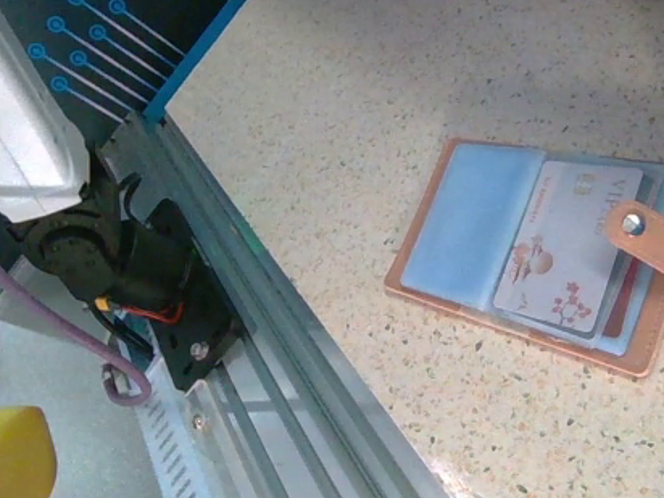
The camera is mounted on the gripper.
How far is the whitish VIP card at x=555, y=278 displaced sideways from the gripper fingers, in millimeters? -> right 96 millimeters
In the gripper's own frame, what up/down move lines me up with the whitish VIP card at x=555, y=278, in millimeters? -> down 99 millimeters
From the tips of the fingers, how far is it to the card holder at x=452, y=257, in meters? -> ~0.27 meters
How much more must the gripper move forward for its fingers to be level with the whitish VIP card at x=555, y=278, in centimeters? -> ~19 centimeters
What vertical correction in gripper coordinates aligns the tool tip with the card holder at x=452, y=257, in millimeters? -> down 113 millimeters
